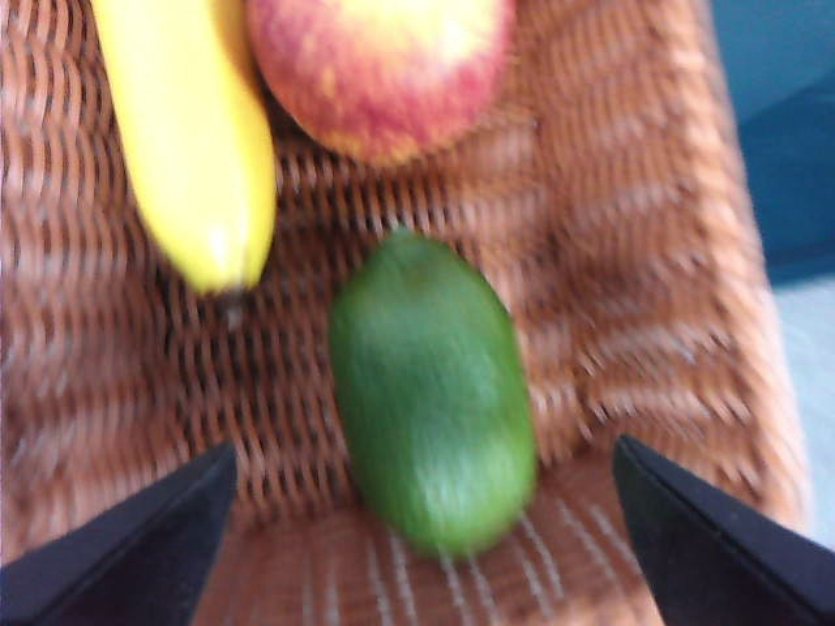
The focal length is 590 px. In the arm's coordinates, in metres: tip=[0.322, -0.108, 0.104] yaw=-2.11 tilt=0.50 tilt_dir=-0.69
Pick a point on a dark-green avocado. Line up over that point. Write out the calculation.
Dark-green avocado: pixel (431, 393)
Spot straight below the gripper: (425, 448)
Offset right in the picture ≈ 0.001 m
Offset up in the picture ≈ 0.014 m
Picture right, in the arm's axes = (cos(yaw), sin(yaw)) = (cos(-2.11), sin(-2.11)) = (-0.513, -0.858)
Picture up, in the arm's axes = (-sin(yaw), cos(yaw)) = (0.858, -0.513)
Move = offset right × picture right + offset up × picture up = 0.001 × (-0.513, -0.858) + 0.014 × (0.858, -0.513) = (0.011, -0.008) m
New position = tip + move = (0.322, -0.108) + (0.011, -0.008) = (0.333, -0.116) m
Length of the move = √(0.011² + (-0.008)²) = 0.014 m
Lined up to begin with (within 0.02 m)? 0.014 < 0.02, so yes
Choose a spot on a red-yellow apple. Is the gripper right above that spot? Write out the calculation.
Red-yellow apple: pixel (380, 67)
Spot straight below the gripper: (425, 448)
Offset right in the picture ≈ -0.011 m
Offset up in the picture ≈ 0.090 m
Picture right, in the arm's axes = (cos(yaw), sin(yaw)) = (cos(-2.11), sin(-2.11)) = (-0.513, -0.858)
Picture up, in the arm's axes = (-sin(yaw), cos(yaw)) = (0.858, -0.513)
Move = offset right × picture right + offset up × picture up = -0.011 × (-0.513, -0.858) + 0.090 × (0.858, -0.513) = (0.083, -0.037) m
New position = tip + move = (0.322, -0.108) + (0.083, -0.037) = (0.405, -0.145) m
Length of the move = √(0.083² + (-0.037)²) = 0.091 m
Lined up (within 0.02 m)? 0.091 ≥ 0.02, so no
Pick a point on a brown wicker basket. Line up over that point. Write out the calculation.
Brown wicker basket: pixel (626, 261)
Spot straight below the gripper: (425, 448)
Offset right in the picture ≈ 0.063 m
Offset up in the picture ≈ 0.053 m
Picture right, in the arm's axes = (cos(yaw), sin(yaw)) = (cos(-2.11), sin(-2.11)) = (-0.513, -0.858)
Picture up, in the arm's axes = (-sin(yaw), cos(yaw)) = (0.858, -0.513)
Move = offset right × picture right + offset up × picture up = 0.063 × (-0.513, -0.858) + 0.053 × (0.858, -0.513) = (0.013, -0.081) m
New position = tip + move = (0.322, -0.108) + (0.013, -0.081) = (0.335, -0.189) m
Length of the move = √(0.013² + (-0.081)²) = 0.082 m
Lined up to begin with (within 0.02 m)? 0.082 ≥ 0.02, so no
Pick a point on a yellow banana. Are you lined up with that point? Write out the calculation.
Yellow banana: pixel (184, 131)
Spot straight below the gripper: (425, 448)
Offset right in the picture ≈ -0.061 m
Offset up in the picture ≈ 0.081 m
Picture right, in the arm's axes = (cos(yaw), sin(yaw)) = (cos(-2.11), sin(-2.11)) = (-0.513, -0.858)
Picture up, in the arm's axes = (-sin(yaw), cos(yaw)) = (0.858, -0.513)
Move = offset right × picture right + offset up × picture up = -0.061 × (-0.513, -0.858) + 0.081 × (0.858, -0.513) = (0.101, 0.011) m
New position = tip + move = (0.322, -0.108) + (0.101, 0.011) = (0.423, -0.097) m
Length of the move = √(0.101² + 0.011²) = 0.102 m
Lined up (within 0.02 m)? 0.102 ≥ 0.02, so no
